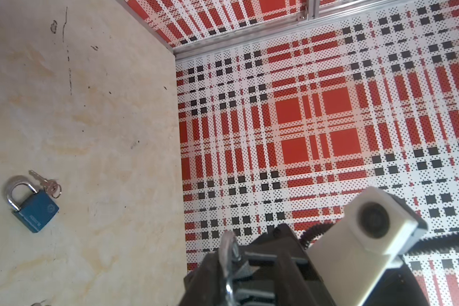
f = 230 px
Input: Would the centre of the photo get closer to the dark padlock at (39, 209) if the dark padlock were nudged slightly leftward?
Output: No
Input: Which half of the photo would you search to find the dark padlock, right or left?
Output: Left
